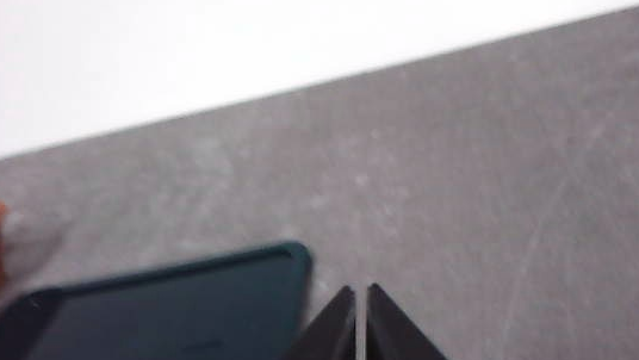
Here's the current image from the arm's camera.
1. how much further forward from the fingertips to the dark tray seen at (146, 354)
0.193 meters
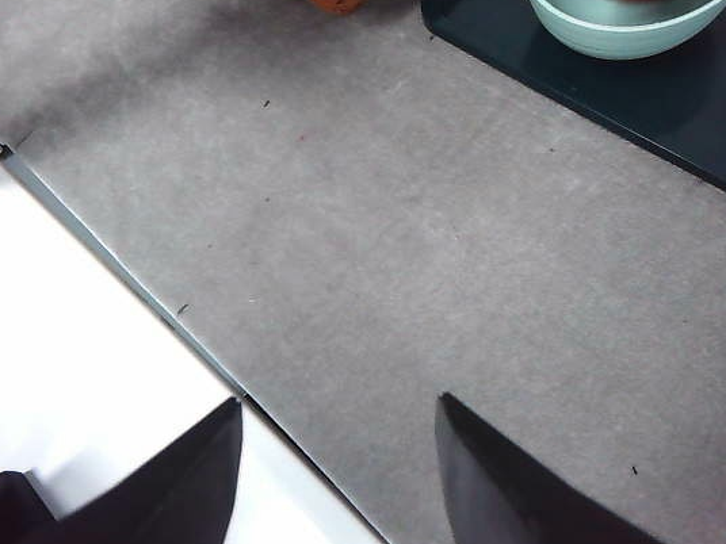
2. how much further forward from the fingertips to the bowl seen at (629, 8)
0.301 meters
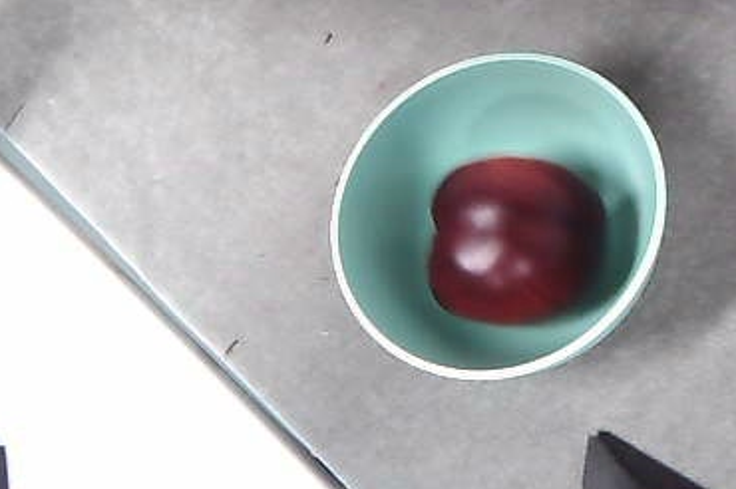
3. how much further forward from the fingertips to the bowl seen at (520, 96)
0.237 meters
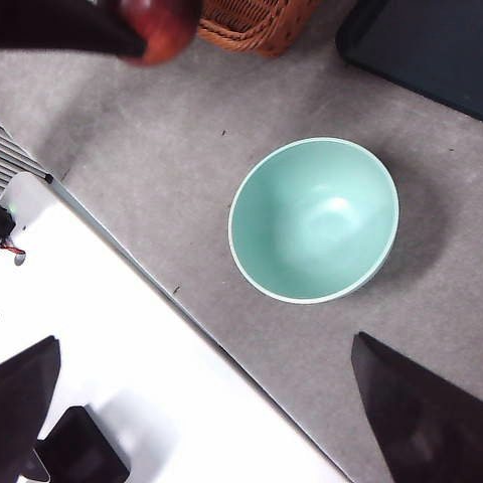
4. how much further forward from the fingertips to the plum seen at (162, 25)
0.124 meters
